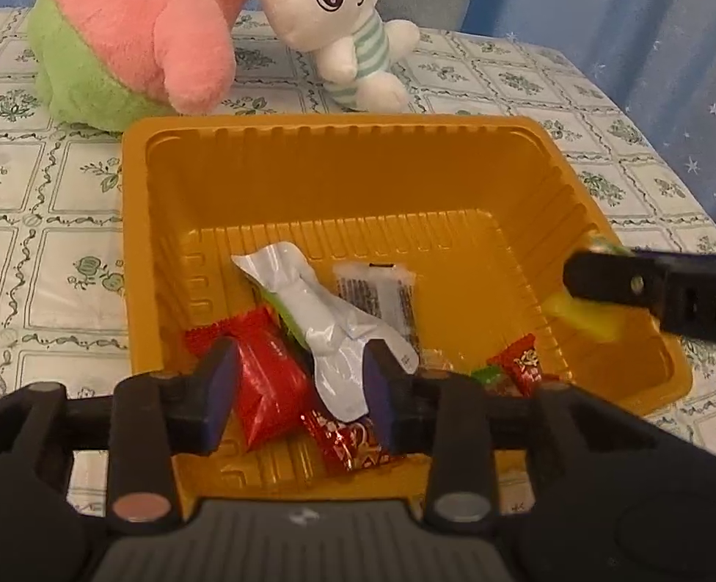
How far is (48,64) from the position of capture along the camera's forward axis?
299 millimetres

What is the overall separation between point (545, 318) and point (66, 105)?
1.128ft

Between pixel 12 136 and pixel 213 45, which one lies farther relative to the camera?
pixel 12 136

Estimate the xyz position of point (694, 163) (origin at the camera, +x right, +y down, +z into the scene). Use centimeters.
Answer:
(59.2, -19.8, 80.4)

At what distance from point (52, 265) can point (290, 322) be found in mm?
142

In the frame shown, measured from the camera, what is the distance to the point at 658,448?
0.238 feet

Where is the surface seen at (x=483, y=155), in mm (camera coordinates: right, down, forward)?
(84, -88, 348)

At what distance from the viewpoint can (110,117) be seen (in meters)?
0.319

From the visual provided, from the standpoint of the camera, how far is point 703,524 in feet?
0.182

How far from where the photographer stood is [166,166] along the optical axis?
0.273 m

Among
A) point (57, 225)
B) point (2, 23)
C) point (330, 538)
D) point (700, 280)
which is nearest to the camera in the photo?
point (330, 538)

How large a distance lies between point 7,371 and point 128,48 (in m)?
0.202

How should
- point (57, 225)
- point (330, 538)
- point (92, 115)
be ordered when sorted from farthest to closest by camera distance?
point (92, 115), point (57, 225), point (330, 538)

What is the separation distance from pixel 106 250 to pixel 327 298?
0.433 ft

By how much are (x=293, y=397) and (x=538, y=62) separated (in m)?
0.550

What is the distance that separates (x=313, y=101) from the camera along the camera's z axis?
17.12 inches

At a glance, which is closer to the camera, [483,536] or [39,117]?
[483,536]

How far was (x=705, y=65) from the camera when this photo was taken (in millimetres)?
688

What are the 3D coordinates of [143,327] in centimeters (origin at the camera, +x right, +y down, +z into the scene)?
(-8.2, 1.6, 20.0)

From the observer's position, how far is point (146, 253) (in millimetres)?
220

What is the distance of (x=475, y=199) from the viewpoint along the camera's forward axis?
1.220 ft

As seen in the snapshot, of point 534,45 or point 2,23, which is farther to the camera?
point 534,45

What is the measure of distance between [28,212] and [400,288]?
0.751 ft
